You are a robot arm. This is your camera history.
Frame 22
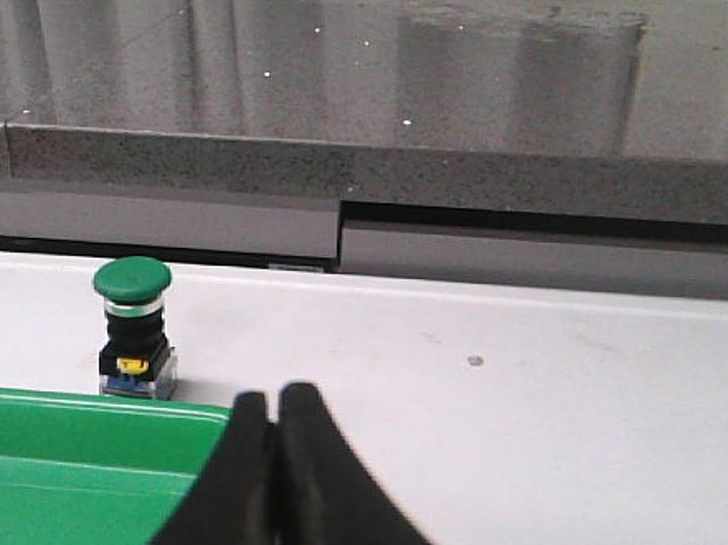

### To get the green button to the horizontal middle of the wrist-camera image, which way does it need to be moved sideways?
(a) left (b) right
b

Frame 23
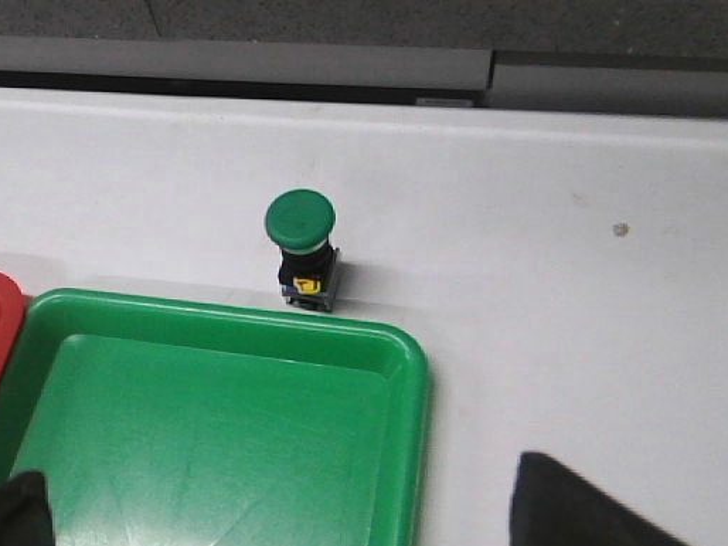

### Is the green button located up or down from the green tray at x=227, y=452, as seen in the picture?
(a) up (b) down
a

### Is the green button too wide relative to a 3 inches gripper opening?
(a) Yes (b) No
b

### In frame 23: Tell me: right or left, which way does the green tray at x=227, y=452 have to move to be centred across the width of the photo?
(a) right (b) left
a

